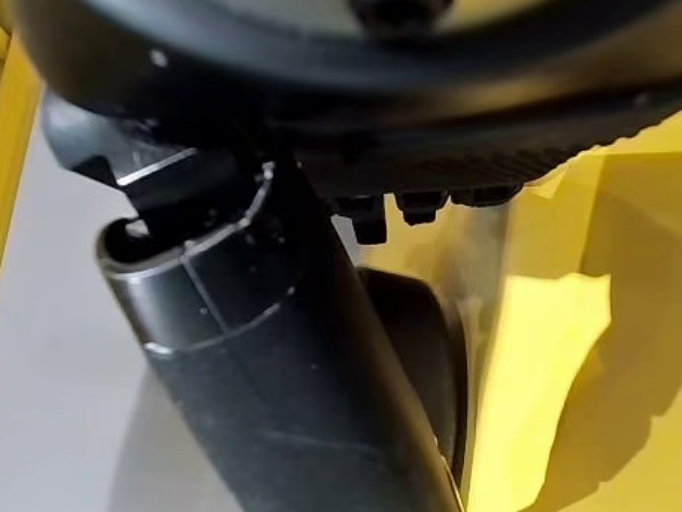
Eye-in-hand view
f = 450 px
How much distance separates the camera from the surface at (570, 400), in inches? 5.1
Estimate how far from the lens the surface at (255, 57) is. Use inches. 1.9
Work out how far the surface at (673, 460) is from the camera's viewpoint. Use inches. 3.9
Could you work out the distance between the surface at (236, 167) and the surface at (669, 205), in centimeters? 11.6
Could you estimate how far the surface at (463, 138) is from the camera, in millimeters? 60
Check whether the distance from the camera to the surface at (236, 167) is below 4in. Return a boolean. true
